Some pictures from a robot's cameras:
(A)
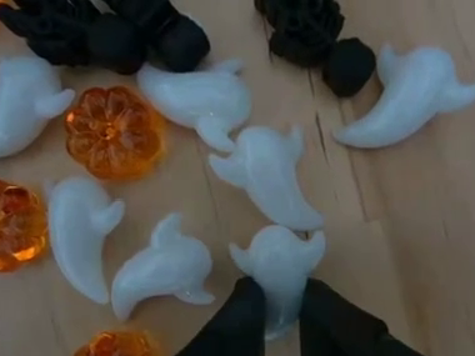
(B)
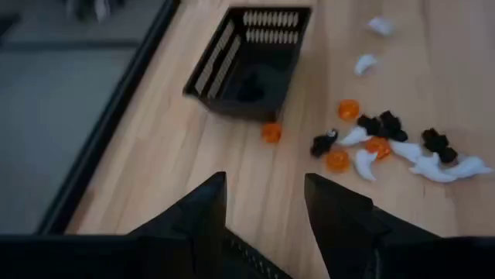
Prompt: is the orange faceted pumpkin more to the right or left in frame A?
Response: left

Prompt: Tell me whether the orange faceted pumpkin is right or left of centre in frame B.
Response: right

